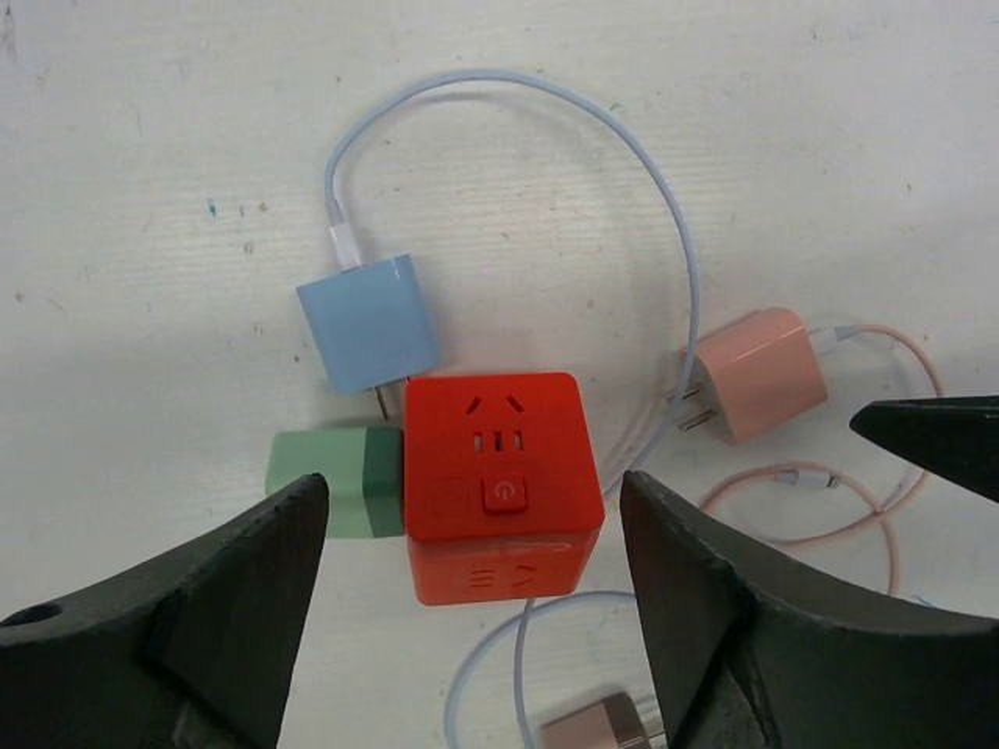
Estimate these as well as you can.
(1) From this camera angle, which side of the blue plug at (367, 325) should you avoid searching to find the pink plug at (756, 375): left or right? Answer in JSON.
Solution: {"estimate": "left"}
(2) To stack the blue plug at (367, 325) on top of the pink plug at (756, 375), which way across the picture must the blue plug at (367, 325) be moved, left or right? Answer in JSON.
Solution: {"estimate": "right"}
